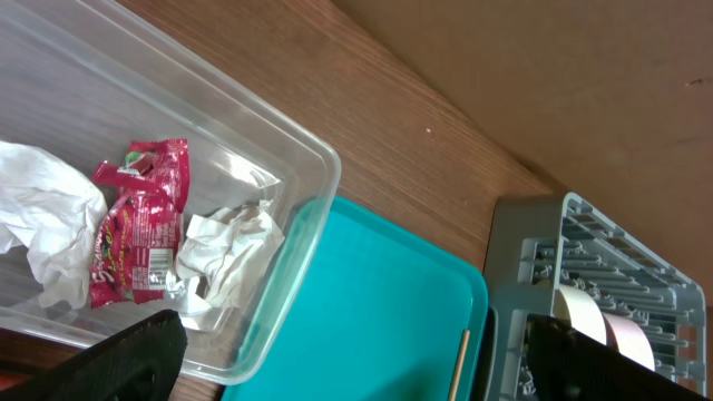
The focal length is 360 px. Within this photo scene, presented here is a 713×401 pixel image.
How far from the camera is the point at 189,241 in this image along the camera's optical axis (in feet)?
0.946

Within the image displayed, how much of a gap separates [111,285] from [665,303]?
0.912 m

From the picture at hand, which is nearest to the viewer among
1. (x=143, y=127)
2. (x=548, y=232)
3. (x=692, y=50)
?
(x=143, y=127)

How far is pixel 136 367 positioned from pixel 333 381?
341mm

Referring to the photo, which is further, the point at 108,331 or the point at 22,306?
the point at 108,331

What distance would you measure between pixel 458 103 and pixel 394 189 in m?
0.174

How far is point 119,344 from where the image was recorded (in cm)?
7.2

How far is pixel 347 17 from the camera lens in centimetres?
44.4

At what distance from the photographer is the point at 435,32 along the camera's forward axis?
425mm

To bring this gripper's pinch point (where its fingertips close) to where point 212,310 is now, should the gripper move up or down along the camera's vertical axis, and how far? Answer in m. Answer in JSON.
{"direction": "down", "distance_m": 0.063}

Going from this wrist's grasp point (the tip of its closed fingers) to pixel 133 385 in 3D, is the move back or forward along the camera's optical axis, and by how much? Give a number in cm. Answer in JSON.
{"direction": "back", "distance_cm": 1.8}

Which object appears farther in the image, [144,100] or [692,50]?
[692,50]

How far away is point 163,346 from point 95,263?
212 millimetres

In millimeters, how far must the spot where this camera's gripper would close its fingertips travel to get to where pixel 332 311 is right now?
305

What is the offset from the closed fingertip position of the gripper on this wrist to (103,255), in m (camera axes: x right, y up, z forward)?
(-0.179, -0.004, 0.159)

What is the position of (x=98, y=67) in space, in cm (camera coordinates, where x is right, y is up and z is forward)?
(-21.5, 11.2, 29.7)

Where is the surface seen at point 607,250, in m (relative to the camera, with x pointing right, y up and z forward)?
(0.410, -0.079, 0.589)

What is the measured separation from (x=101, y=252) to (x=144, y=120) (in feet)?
0.400

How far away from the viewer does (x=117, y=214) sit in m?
0.268

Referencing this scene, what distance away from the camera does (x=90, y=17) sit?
0.244m

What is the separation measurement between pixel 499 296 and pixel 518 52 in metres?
0.306

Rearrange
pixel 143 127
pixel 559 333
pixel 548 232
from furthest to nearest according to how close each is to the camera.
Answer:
pixel 548 232
pixel 143 127
pixel 559 333

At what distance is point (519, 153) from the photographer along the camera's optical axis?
57.5 cm

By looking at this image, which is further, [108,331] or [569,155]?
[569,155]

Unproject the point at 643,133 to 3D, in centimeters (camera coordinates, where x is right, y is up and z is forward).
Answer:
(35.5, 8.5, 44.5)

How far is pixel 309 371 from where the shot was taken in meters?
0.367

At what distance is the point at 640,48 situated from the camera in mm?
350
